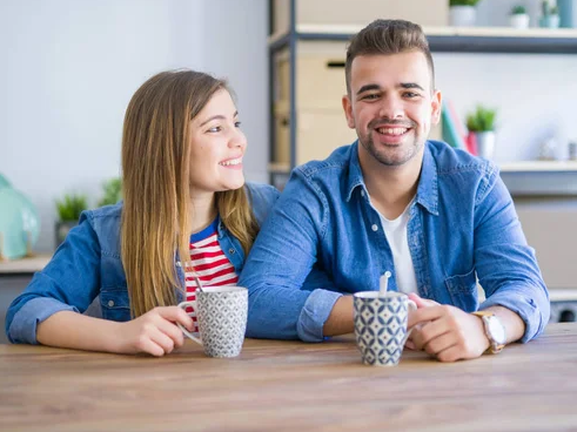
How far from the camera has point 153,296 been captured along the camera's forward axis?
160 cm

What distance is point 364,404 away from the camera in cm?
101

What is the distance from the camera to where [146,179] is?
1.65 meters

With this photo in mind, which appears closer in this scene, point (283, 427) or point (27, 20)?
point (283, 427)

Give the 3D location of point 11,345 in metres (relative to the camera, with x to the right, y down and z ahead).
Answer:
(-0.46, 0.21, 1.41)

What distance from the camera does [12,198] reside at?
290 cm

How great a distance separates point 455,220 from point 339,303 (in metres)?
0.36

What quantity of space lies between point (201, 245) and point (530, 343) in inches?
26.8

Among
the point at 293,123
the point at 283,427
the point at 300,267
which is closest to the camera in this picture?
the point at 283,427

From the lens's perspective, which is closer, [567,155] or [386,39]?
[386,39]

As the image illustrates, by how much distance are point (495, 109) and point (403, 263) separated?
1682mm

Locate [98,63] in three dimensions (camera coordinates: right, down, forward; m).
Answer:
(-0.71, -0.57, 3.17)

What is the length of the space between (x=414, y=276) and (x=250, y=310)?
0.37 m

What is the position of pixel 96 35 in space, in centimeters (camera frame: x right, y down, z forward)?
(-71, -67, 317)

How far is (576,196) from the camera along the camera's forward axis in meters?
3.26

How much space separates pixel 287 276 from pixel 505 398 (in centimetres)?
59

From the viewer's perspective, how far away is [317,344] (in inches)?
54.3

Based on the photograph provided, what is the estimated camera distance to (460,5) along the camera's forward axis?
3053mm

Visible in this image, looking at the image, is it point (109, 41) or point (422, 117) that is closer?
point (422, 117)

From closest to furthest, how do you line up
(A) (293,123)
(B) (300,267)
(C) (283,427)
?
(C) (283,427)
(B) (300,267)
(A) (293,123)

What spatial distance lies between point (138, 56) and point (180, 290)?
5.75 ft

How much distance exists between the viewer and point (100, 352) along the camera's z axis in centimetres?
134

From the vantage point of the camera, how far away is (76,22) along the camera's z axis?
3.16m
